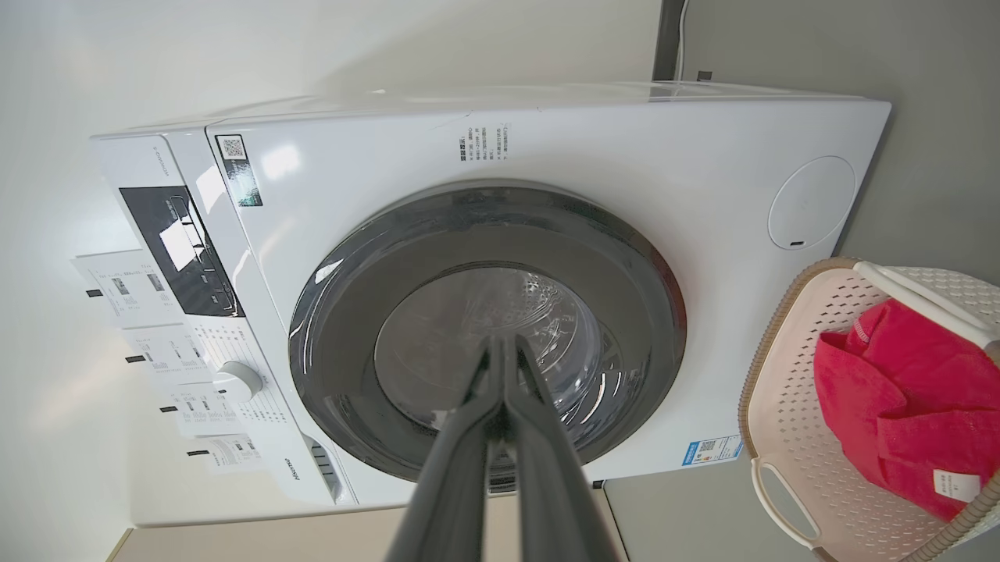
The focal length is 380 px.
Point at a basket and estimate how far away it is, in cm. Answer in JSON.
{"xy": [873, 528], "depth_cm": 37.2}
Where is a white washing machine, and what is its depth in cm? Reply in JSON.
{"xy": [598, 217], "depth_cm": 36.9}
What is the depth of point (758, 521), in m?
0.68
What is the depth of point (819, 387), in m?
0.43
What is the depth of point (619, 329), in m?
0.46
